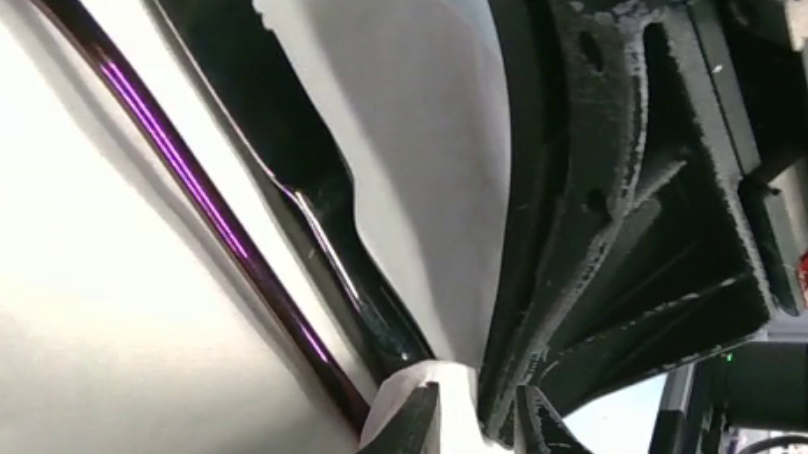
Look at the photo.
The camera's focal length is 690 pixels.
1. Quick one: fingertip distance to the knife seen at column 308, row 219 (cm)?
5.2
